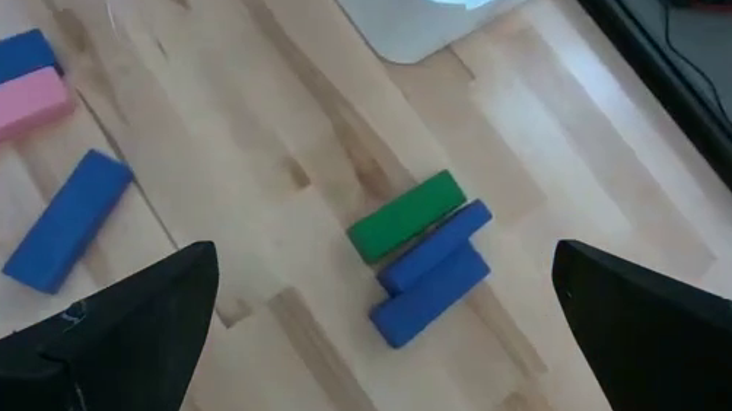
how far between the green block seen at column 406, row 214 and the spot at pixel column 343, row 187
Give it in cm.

4.3

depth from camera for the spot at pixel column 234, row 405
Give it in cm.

25.2

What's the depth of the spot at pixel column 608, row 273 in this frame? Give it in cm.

9.0

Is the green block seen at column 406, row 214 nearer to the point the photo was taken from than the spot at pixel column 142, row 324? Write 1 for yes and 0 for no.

0

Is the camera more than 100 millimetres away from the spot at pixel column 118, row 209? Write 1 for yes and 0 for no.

1

